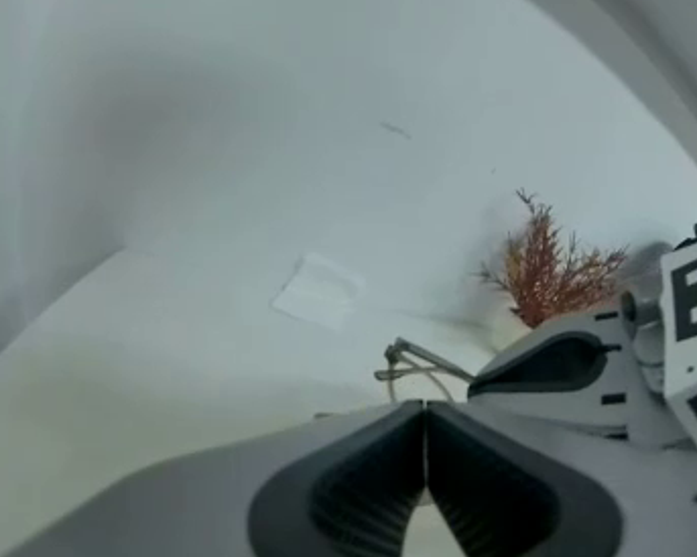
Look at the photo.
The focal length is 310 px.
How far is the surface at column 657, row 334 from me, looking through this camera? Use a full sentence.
The camera is separated from the surface at column 657, row 334 by 0.104 m.

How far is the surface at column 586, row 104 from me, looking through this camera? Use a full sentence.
The camera is separated from the surface at column 586, row 104 by 0.381 m.

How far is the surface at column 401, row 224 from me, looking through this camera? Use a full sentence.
The camera is separated from the surface at column 401, row 224 by 0.460 m.

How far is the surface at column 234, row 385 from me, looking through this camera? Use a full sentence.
The camera is separated from the surface at column 234, row 385 by 0.306 m.

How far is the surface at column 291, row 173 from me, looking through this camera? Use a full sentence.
The camera is separated from the surface at column 291, row 173 by 0.415 m.

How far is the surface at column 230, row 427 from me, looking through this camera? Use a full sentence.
The camera is separated from the surface at column 230, row 427 by 0.262 m.

